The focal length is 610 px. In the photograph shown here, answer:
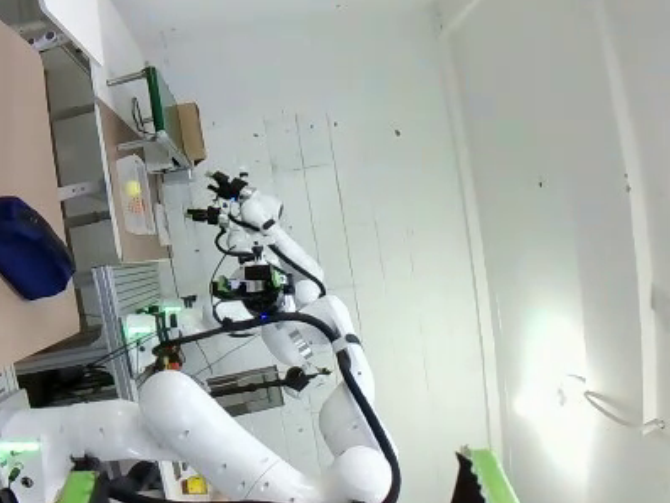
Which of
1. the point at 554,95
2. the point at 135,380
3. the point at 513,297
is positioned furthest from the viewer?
the point at 513,297

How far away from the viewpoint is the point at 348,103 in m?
3.719

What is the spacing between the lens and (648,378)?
2.221 m

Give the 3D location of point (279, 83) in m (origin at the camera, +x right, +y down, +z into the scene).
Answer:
(-0.322, -1.034, 3.658)

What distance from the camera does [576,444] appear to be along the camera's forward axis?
9.318ft

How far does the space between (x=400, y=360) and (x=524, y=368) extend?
776 millimetres

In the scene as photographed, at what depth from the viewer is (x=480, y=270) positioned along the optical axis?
381.2cm

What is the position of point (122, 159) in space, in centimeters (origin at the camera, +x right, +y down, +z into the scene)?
(-76.7, -34.9, 213.0)

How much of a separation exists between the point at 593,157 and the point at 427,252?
144.3 cm

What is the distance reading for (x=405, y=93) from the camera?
3.779 meters

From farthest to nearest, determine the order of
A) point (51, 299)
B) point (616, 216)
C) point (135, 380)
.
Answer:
point (616, 216) > point (135, 380) > point (51, 299)

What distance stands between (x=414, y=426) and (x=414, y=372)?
0.349 meters

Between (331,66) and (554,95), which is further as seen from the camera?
(331,66)

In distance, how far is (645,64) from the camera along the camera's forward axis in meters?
2.056

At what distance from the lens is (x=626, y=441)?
2.422 metres

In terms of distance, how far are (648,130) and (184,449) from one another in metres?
2.044

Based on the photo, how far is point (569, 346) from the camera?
9.508 ft

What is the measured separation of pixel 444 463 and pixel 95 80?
3094 millimetres

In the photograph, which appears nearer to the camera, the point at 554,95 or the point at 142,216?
the point at 142,216

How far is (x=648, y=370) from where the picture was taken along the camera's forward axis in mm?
2221

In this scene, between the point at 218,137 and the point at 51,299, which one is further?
the point at 218,137

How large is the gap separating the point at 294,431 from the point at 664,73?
9.065 ft

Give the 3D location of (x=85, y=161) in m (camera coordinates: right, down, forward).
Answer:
(-1.155, -0.444, 2.684)
